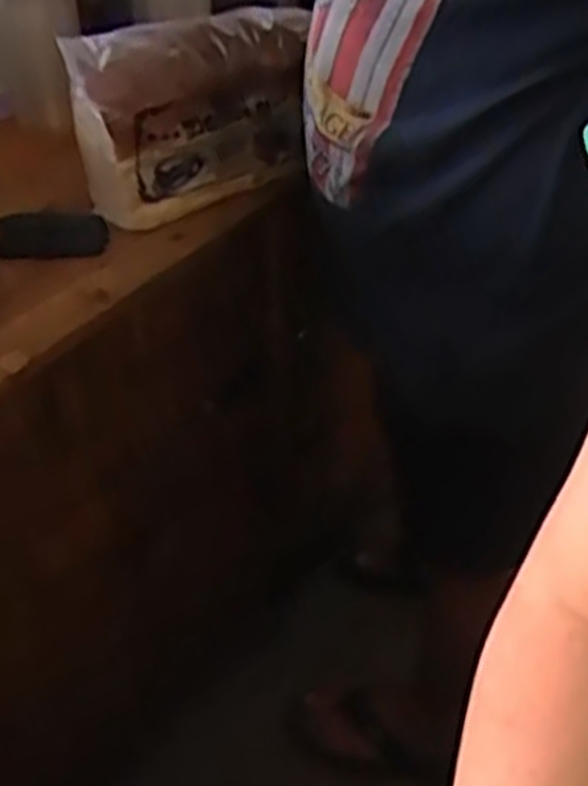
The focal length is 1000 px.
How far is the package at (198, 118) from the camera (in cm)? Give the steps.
Endpoints: (72, 118), (302, 118)
Actual span ≈ 22.0 cm
Span in pixels = 302 − 72 = 230 px
Depth = focal length × actual span ÷ span in pixels = 1000 × 22.0 ÷ 230 = 95.7 cm
